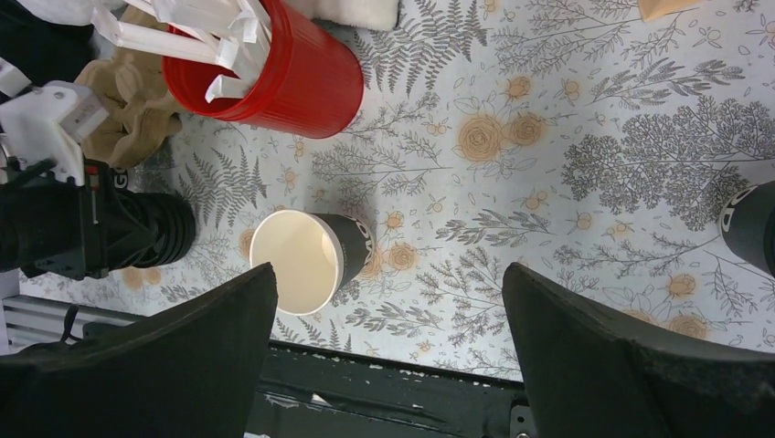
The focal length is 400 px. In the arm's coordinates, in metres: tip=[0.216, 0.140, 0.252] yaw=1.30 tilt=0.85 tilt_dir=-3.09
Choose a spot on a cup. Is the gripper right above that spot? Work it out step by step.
Cup: pixel (315, 245)
Going straight down, the gripper lands at: (480, 220)
Error right in the picture ≈ -0.154 m
Error up in the picture ≈ -0.024 m
Picture right, in the arm's axes = (cos(yaw), sin(yaw)) = (cos(1.30), sin(1.30)) = (0.267, 0.964)
Picture up, in the arm's axes = (-sin(yaw), cos(yaw)) = (-0.964, 0.267)
Move = error right × picture right + error up × picture up = -0.154 × (0.267, 0.964) + (-0.024) × (-0.964, 0.267) = (-0.018, -0.155) m
New position = tip + move = (0.216, 0.140) + (-0.018, -0.155) = (0.198, -0.015) m
Length of the move = √((-0.018)² + (-0.155)²) = 0.156 m
Lined up (within 0.02 m)? 0.156 ≥ 0.02, so no
